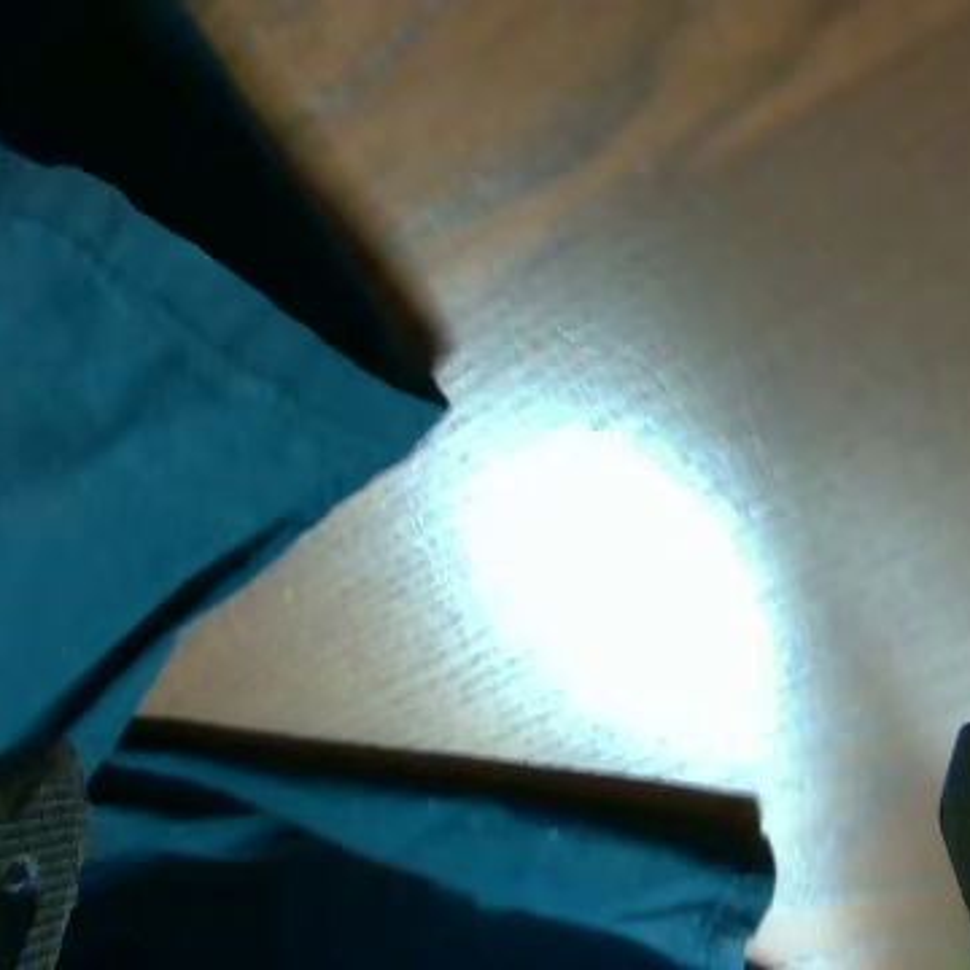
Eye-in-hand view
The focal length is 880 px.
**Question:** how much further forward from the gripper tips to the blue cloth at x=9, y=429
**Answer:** About 11 cm, forward only.

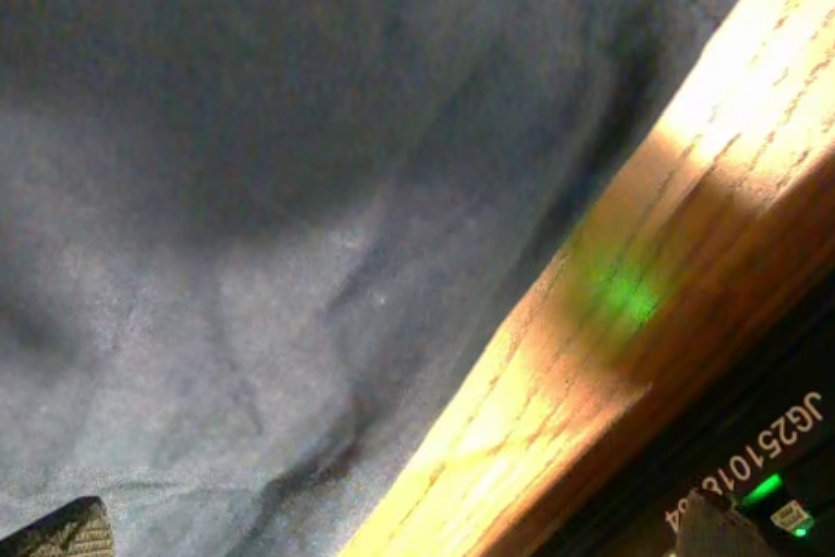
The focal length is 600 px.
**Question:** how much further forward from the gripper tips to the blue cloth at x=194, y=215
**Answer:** About 4 cm, forward only.

